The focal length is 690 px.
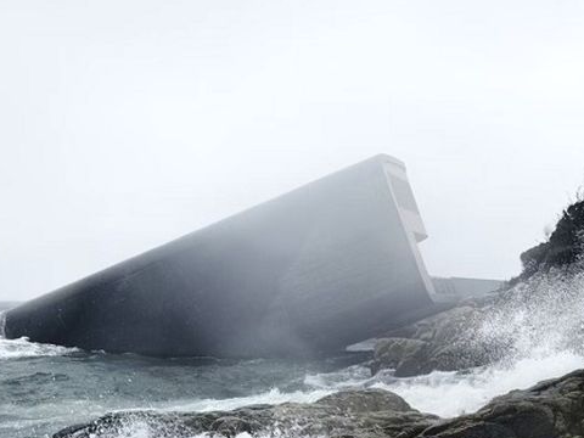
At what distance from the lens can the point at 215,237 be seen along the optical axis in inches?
1346

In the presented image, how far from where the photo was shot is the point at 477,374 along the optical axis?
70.6 feet

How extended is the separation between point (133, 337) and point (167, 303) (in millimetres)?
2843

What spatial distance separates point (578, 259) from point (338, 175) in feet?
37.1

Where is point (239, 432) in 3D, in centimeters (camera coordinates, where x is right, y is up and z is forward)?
(-105, -431, 1353)

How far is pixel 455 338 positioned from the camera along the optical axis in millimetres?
25464

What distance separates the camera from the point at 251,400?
22.4 meters

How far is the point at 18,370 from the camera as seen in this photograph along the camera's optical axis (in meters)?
30.1

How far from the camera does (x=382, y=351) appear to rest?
28110 mm

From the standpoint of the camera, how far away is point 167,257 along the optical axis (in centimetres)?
3526

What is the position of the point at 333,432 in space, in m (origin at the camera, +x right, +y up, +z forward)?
(0.81, -4.13, 12.86)

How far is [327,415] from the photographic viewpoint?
552 inches

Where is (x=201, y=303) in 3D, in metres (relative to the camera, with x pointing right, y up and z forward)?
(-4.42, -4.29, 34.08)

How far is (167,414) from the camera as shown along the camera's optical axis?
14.9 metres
